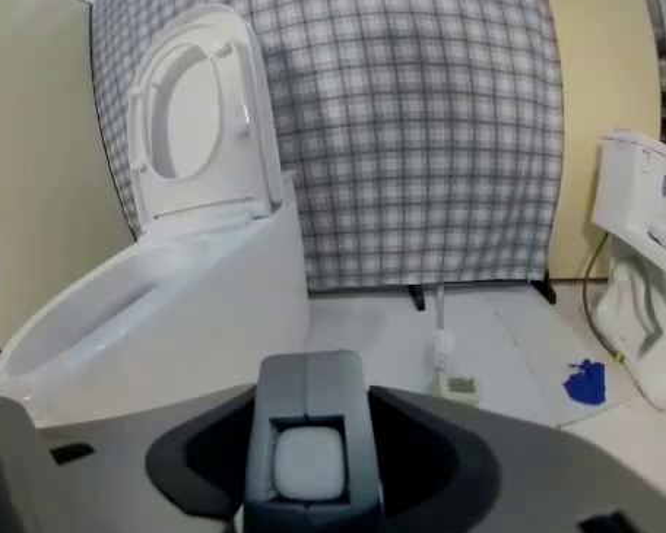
> Camera-wise, the spot at (x=230, y=275) or the spot at (x=161, y=235), which is closer?
A: the spot at (x=230, y=275) B: the spot at (x=161, y=235)
A
> Given 0.4 m, is the white plastic toilet brush at (x=444, y=343) nearer the camera than that?
A: Yes B: No
B
> Is the spot at (x=310, y=427) or is the spot at (x=257, y=81) the farther one from the camera?
A: the spot at (x=310, y=427) B: the spot at (x=257, y=81)
B
> What's the depth of the spot at (x=367, y=189) in this frame?
A: 0.26 m B: 0.66 m C: 0.42 m D: 0.17 m
B
> Which is closer: the spot at (x=384, y=111), the spot at (x=437, y=241)?
A: the spot at (x=384, y=111) B: the spot at (x=437, y=241)
A
